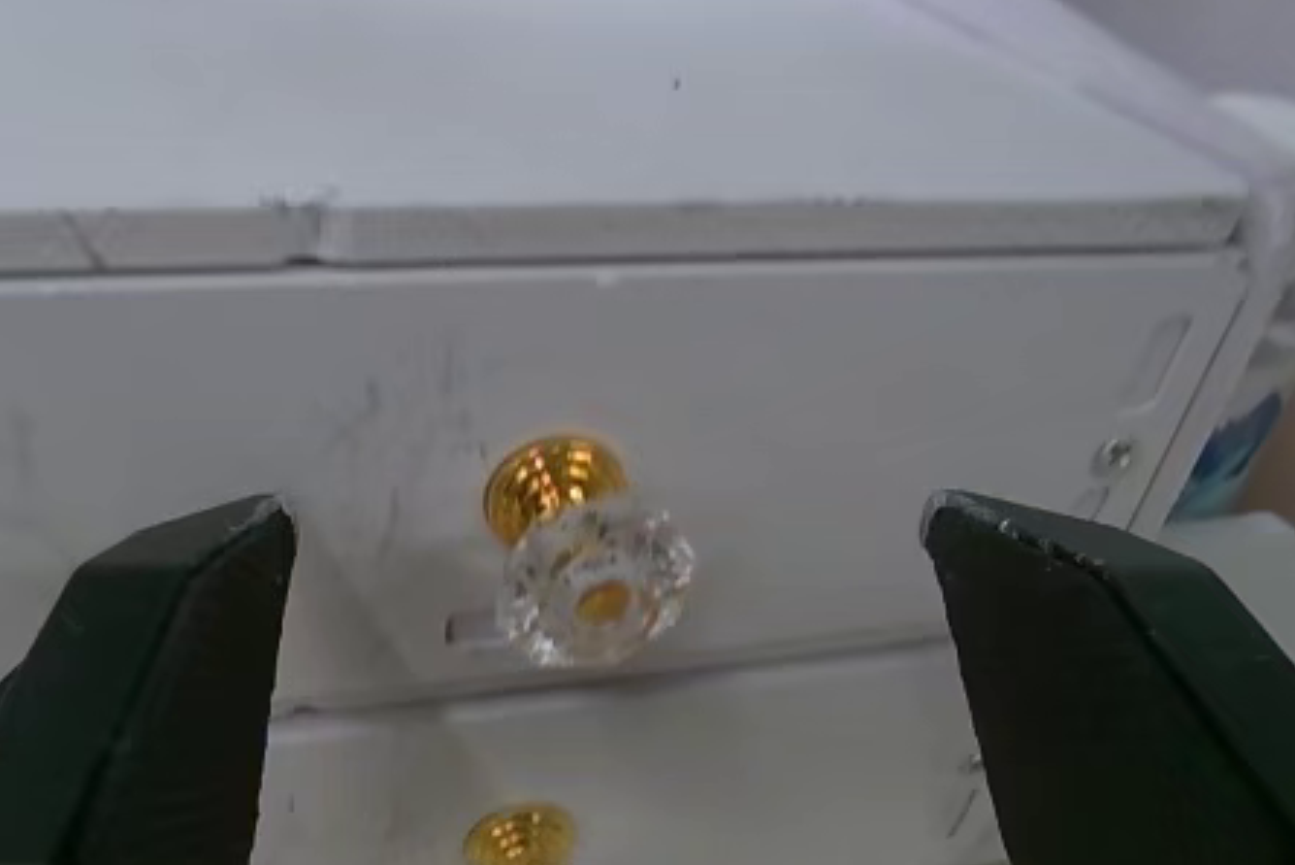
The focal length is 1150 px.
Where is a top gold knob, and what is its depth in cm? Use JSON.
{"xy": [580, 563], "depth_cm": 10.7}
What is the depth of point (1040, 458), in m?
0.13
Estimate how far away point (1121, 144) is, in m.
0.13
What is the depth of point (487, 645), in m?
0.12
